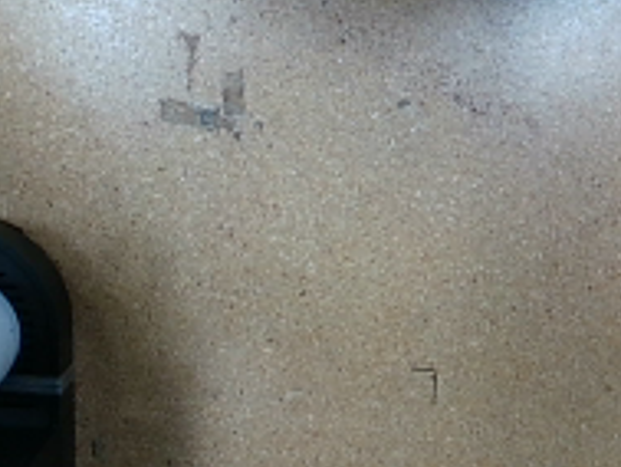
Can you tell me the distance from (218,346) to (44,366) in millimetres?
93

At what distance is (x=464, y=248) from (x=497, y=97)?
0.268 ft

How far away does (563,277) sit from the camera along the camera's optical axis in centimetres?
54.2

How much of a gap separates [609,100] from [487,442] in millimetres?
198

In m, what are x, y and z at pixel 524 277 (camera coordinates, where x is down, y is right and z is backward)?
(0.024, 0.116, -0.543)

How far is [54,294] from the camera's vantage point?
1.742 feet

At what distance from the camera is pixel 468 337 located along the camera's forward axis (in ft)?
1.80

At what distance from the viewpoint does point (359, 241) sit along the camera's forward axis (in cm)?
54.2

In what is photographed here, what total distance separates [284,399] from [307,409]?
0.01 metres

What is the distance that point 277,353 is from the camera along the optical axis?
0.56m

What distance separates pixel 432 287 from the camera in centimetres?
54.6

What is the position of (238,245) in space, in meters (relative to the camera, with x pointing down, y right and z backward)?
(0.006, -0.039, -0.545)

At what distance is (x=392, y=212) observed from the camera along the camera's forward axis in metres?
0.54

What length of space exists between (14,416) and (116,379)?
0.06 metres

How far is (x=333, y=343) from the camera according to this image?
0.55 m

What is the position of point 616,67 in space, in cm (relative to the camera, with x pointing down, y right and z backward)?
(-8.5, 15.8, -52.2)

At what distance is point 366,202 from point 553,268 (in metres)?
0.11

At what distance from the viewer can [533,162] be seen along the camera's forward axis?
532 millimetres
